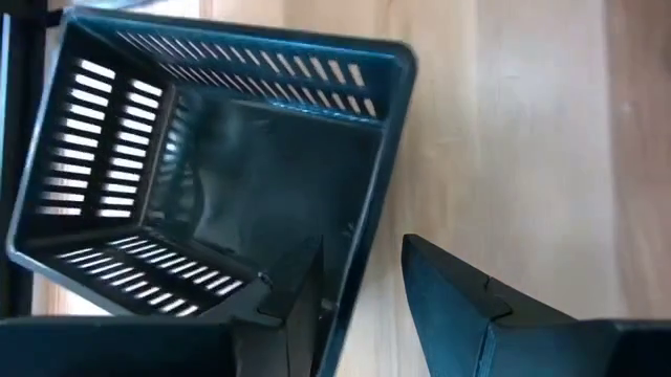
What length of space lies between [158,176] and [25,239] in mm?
63

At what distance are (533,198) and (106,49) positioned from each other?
19.9cm

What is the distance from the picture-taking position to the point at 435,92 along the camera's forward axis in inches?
5.66

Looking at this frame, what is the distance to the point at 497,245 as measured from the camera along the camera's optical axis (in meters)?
0.13

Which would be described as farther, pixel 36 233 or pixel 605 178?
pixel 36 233

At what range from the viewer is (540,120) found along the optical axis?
5.12 inches

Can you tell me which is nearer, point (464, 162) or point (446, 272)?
point (446, 272)

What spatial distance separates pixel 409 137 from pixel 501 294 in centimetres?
9.1

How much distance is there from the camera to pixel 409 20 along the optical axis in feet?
0.49

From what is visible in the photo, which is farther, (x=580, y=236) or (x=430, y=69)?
(x=430, y=69)

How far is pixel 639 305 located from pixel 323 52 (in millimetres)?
138

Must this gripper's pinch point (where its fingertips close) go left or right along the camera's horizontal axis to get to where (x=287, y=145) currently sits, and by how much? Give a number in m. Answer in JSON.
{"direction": "left", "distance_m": 0.034}

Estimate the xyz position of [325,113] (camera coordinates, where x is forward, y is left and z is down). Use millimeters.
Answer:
(157, 6, -36)

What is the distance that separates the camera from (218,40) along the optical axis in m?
0.12

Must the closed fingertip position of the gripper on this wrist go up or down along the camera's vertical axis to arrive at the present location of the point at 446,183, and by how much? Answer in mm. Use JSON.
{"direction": "up", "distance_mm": 22}

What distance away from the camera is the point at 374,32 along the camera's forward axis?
15.4 cm

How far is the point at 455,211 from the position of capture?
139 mm

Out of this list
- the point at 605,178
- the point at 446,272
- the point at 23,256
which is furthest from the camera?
the point at 23,256

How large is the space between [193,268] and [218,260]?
1.3 centimetres

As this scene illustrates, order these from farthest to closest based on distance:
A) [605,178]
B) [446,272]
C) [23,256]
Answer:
[23,256] → [605,178] → [446,272]

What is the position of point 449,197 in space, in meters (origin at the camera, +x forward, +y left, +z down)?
(0.140, -0.046, 0.002)

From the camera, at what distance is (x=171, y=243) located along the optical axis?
0.596ft

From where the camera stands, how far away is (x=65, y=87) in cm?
14.9

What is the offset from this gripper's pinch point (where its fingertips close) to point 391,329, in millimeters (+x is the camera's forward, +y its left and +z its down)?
(36, -13, 40)

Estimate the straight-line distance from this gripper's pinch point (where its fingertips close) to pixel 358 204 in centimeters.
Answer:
4.3

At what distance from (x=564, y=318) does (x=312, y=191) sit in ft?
0.38

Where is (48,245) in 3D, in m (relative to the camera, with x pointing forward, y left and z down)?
(0.153, 0.131, 0.025)
